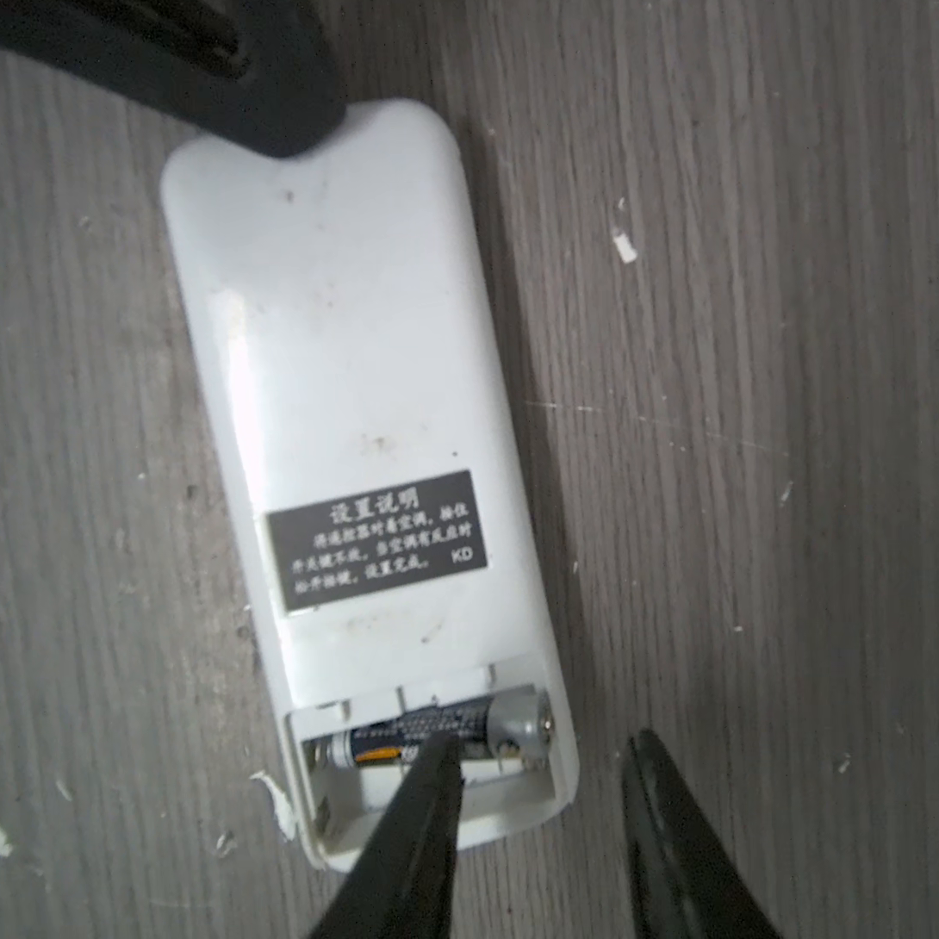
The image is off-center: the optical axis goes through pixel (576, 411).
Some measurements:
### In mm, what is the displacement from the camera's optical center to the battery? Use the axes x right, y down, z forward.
(-8, 52, 109)

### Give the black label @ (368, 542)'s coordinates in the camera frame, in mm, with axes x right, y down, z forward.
(-33, 19, 106)

